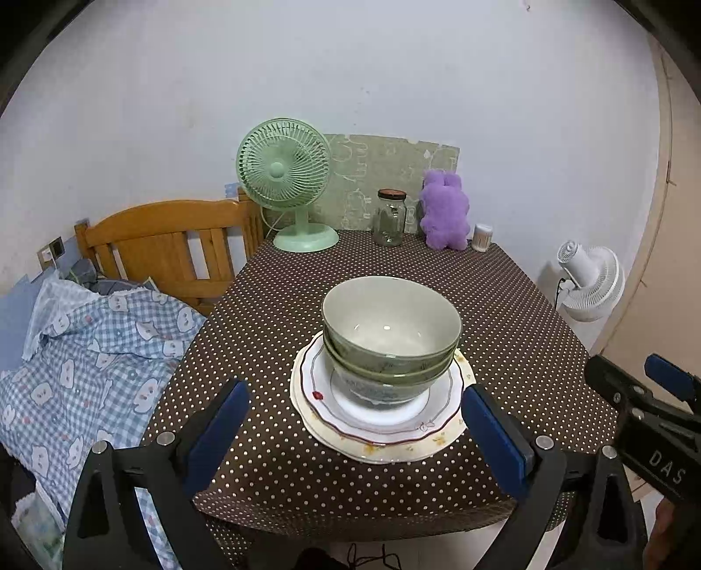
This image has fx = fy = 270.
**Question:** If you measured straight from the spot at (574, 207) to the wooden chair at pixel (166, 246) with a ruler, what would you get (millimetres)?
**Answer:** 1456 mm.

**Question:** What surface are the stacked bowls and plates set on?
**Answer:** A table with a dotted brown cloth

**Question:** Could you work out the distance between the spot at (407, 242) and the spot at (524, 484) (millimetres)?
**Answer:** 696 mm.

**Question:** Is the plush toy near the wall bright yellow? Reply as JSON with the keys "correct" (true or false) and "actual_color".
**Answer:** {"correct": false, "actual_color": "purple"}

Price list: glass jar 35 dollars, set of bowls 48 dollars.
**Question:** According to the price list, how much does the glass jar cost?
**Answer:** The glass jar costs 35 dollars.

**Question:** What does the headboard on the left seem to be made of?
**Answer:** The headboard seems to be made of wood.

**Question:** which is nearer, the spot at (417, 475) or the spot at (524, 484)
**Answer:** The spot at (524, 484).

